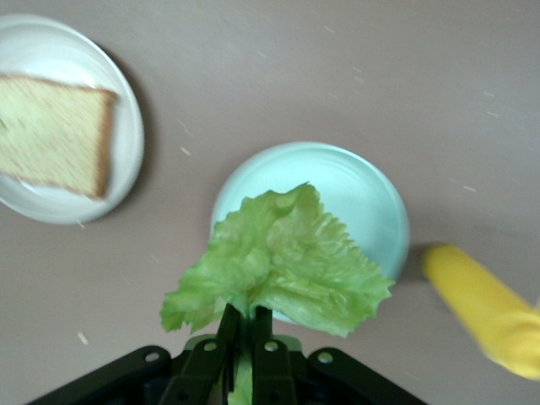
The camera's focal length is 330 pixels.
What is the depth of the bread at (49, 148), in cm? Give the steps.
True size ≈ 11.0 cm
Opposite edges: (44, 184), (61, 84)
Size in pixels = sqrt((61 - 44)^2 + (184 - 84)^2) = 101 px
Depth = focal length * true size / size in pixels = 330 * 11.0 / 101 = 35.9 cm
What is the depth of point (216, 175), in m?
0.357
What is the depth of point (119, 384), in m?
0.096
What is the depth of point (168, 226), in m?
0.376
